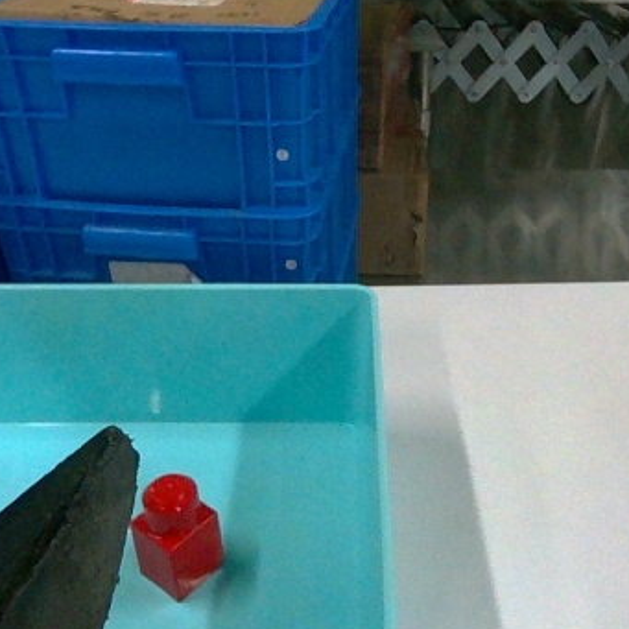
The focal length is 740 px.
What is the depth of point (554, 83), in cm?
212.1
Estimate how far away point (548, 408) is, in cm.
50.6
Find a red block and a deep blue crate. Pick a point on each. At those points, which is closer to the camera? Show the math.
Red block: at (176, 532), depth: about 35.2 cm
Deep blue crate: at (115, 113), depth: about 62.2 cm
Comparison: 35.2 < 62.2
Closer to the camera: red block
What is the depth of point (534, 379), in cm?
53.4
